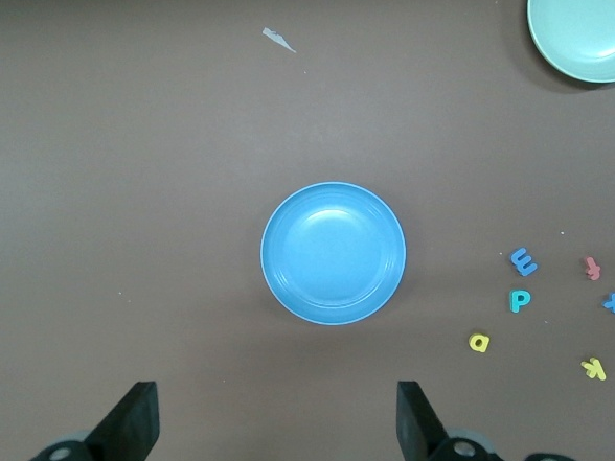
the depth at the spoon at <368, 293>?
I can't find the spoon in this picture.
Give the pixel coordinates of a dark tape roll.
I don't see the dark tape roll anywhere in the frame.
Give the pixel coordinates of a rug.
I can't find the rug in this picture.
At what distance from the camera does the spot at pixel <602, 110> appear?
It's about 55 cm away.
